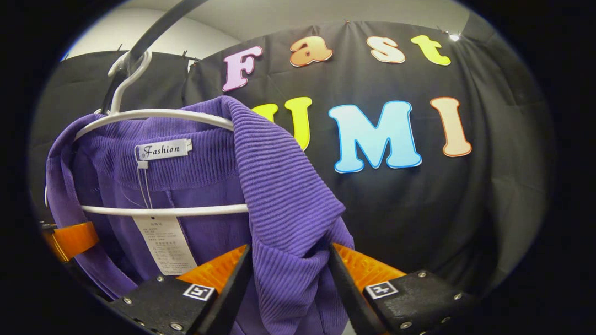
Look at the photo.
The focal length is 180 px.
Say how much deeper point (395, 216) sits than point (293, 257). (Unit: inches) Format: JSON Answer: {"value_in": 21.1}
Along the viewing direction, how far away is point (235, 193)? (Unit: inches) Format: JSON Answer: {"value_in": 5.5}
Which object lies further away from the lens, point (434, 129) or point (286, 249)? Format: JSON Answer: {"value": "point (434, 129)"}
